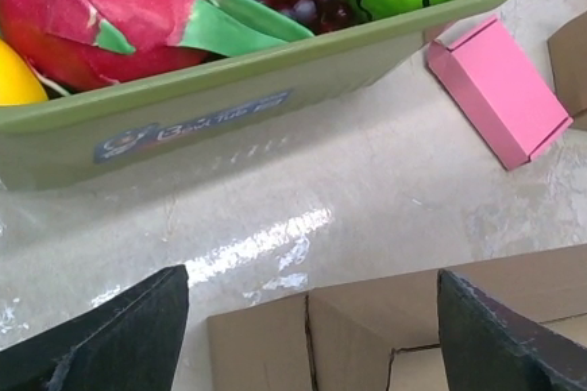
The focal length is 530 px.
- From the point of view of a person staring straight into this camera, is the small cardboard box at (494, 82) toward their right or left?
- Left
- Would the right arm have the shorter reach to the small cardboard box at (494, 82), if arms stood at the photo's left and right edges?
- Yes
